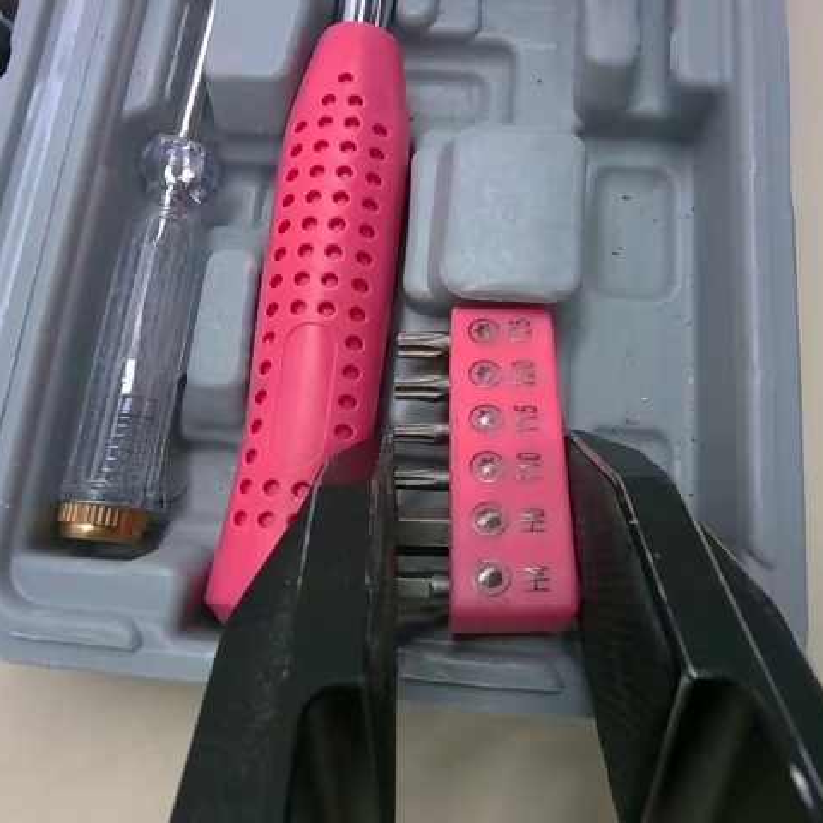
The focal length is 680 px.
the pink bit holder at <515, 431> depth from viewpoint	9.5 cm
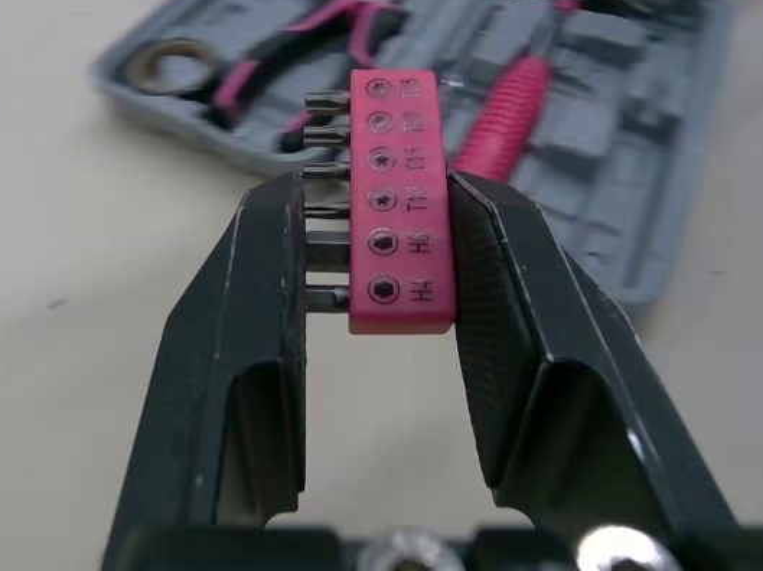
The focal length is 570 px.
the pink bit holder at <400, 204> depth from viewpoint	9.1 cm
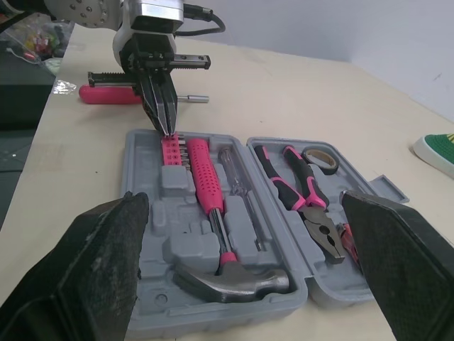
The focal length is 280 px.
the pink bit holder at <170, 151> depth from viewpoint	26.6 cm
